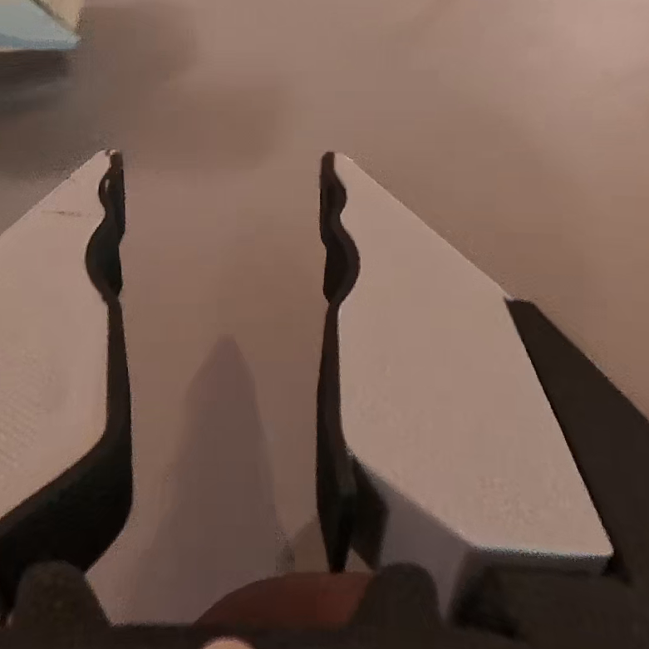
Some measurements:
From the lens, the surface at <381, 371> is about nine centimetres away.
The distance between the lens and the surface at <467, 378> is nine centimetres.
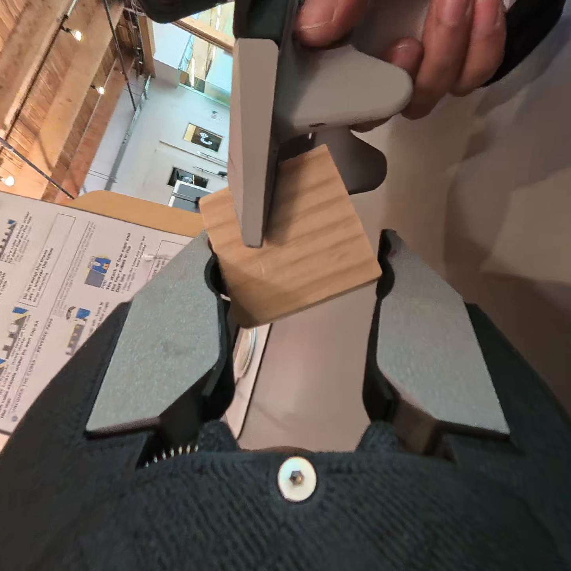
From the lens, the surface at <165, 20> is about seventeen centimetres away.
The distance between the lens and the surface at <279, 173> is eleven centimetres.
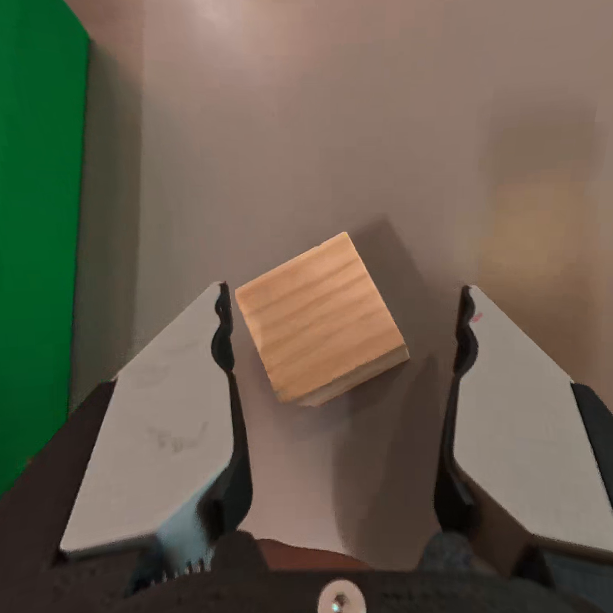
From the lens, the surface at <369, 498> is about eighteen centimetres away.
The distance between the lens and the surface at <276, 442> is twenty centimetres.
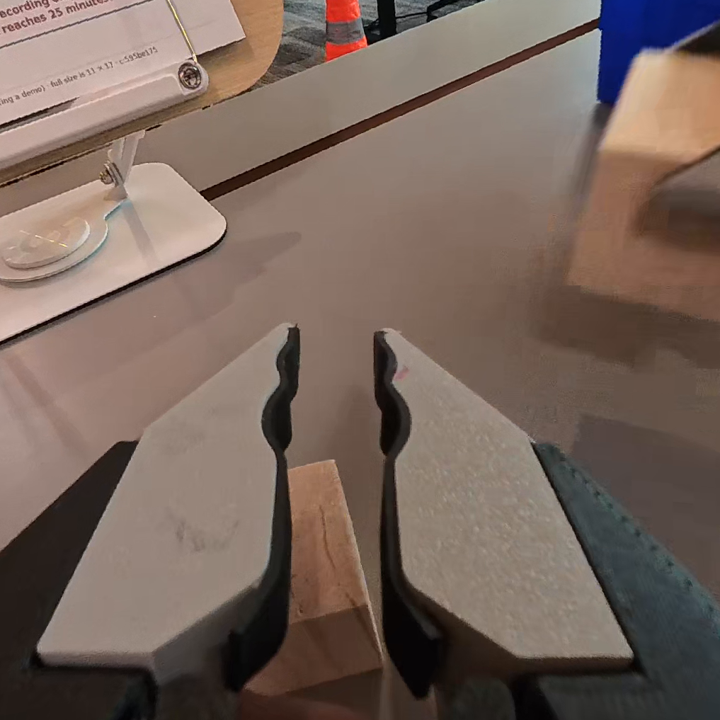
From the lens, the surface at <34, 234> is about forty centimetres away.
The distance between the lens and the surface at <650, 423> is twenty-four centimetres.
